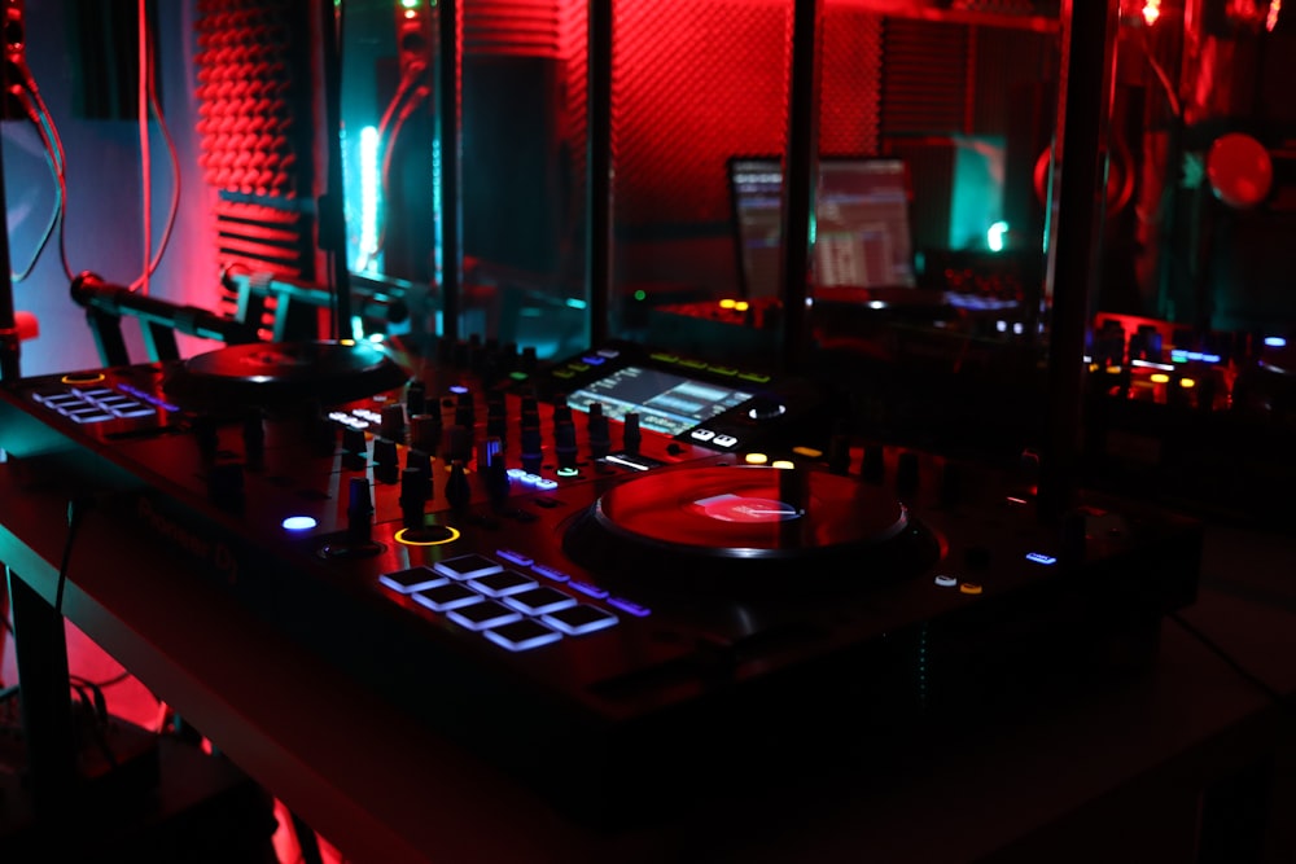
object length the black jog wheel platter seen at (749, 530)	0.22 meters
